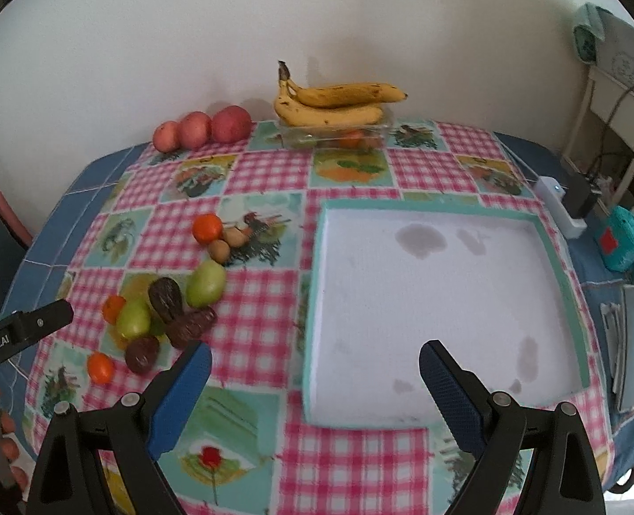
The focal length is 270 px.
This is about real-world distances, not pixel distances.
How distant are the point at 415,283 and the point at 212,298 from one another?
20.3 centimetres

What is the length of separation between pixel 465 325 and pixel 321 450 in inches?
6.89

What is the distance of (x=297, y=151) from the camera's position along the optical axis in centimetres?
42.2

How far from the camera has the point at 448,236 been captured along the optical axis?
29.3 cm

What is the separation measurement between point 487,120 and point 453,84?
11.6cm

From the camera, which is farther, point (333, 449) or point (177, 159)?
point (177, 159)

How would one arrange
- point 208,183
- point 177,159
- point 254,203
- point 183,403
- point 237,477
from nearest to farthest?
point 183,403 < point 237,477 < point 254,203 < point 208,183 < point 177,159

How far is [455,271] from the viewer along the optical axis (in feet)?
0.869

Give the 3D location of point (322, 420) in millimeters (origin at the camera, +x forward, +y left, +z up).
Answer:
(193, -5, -133)

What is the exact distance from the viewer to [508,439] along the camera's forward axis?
4.5cm

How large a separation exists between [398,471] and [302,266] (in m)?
0.221

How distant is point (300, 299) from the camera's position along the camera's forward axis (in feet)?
0.872

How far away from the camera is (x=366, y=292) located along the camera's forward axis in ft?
0.854

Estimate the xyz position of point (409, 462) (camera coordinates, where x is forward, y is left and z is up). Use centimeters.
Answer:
(16.4, -7.6, -16.5)

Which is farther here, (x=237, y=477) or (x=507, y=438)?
(x=237, y=477)

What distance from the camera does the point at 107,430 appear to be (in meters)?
0.046

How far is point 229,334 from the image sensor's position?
24.8cm

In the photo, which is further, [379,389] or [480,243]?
[480,243]

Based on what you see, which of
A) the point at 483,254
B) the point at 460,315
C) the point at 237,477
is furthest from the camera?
the point at 483,254

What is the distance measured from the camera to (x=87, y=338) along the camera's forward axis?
246 mm

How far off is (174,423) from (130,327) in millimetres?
215

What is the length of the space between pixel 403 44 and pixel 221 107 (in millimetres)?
393

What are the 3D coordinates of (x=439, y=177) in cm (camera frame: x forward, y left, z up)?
(35.2, -17.6, 11.7)
